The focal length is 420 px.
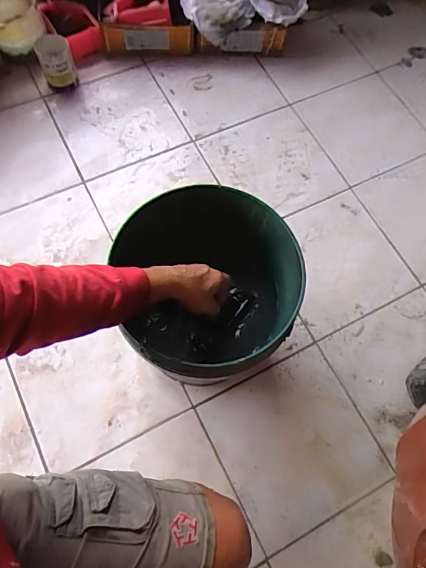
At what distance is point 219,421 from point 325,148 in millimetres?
731

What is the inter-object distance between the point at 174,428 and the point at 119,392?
5.33 inches

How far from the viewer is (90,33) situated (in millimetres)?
1142

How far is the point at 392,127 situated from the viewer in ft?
3.701

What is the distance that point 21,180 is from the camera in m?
1.038

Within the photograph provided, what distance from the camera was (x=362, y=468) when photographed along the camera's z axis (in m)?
0.826

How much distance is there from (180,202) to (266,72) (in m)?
0.684

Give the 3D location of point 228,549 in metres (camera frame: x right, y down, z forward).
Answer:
(0.021, 0.358, 0.566)

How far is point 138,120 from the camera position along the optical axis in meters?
1.104

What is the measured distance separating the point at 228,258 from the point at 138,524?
43.1cm

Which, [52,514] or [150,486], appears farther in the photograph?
[150,486]

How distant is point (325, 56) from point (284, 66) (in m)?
0.126

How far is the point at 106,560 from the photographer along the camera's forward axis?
500 millimetres

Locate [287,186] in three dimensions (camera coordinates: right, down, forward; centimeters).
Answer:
(18.7, -24.7, 105.8)

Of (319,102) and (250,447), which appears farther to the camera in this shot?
(319,102)

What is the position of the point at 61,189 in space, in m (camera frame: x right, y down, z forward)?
(-0.371, -0.232, 1.028)

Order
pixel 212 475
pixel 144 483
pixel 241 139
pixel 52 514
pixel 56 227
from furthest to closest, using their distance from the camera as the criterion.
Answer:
1. pixel 241 139
2. pixel 56 227
3. pixel 212 475
4. pixel 144 483
5. pixel 52 514

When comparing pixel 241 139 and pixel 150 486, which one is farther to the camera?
pixel 241 139

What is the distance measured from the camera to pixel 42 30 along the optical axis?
1.084 m

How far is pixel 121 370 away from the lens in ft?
2.864

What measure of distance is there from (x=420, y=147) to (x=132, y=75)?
806 mm

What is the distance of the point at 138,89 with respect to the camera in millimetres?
1134

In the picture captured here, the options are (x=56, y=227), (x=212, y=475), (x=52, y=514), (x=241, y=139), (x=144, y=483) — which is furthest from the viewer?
(x=241, y=139)
